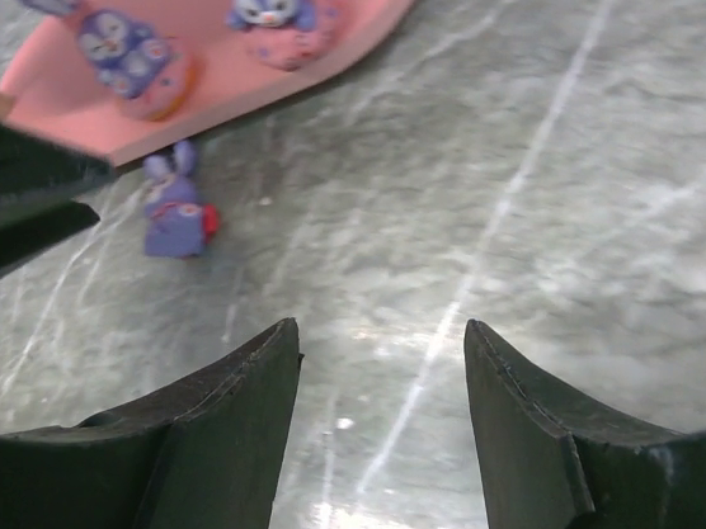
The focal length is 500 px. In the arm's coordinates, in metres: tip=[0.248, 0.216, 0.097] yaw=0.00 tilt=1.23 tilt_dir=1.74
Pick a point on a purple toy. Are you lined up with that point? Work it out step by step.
Purple toy: at (271, 0)
Going straight down, the gripper lands at: (472, 367)
Gap right in the image ~ -0.070 m
Gap up in the image ~ 0.171 m
Image right, in the arm's axes = (cos(yaw), sin(yaw)) = (cos(0.00), sin(0.00)) = (1.000, 0.000)
Image up, in the arm's axes = (-sin(yaw), cos(yaw)) = (0.000, 1.000)
Move = gap right * image right + gap up * image up = -0.070 * (1.000, 0.000) + 0.171 * (0.000, 1.000) = (-0.070, 0.171) m
Target = tip + move = (0.248, 0.216) + (-0.070, 0.171) = (0.178, 0.387) m
Length of the move = sqrt((-0.070)**2 + 0.171**2) = 0.185 m
Lined up (within 0.02 m)? 0.185 >= 0.02, so no
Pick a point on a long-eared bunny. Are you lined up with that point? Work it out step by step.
Long-eared bunny: at (122, 46)
Going straight down, the gripper lands at: (472, 367)
Gap right in the image ~ -0.190 m
Gap up in the image ~ 0.195 m
Image right, in the arm's axes = (cos(yaw), sin(yaw)) = (cos(0.00), sin(0.00)) = (1.000, 0.000)
Image up, in the arm's axes = (-sin(yaw), cos(yaw)) = (0.000, 1.000)
Move = gap right * image right + gap up * image up = -0.190 * (1.000, 0.000) + 0.195 * (0.000, 1.000) = (-0.190, 0.195) m
Target = tip + move = (0.248, 0.216) + (-0.190, 0.195) = (0.058, 0.411) m
Length of the move = sqrt((-0.190)**2 + 0.195**2) = 0.272 m
Lined up (within 0.02 m)? 0.272 >= 0.02, so no
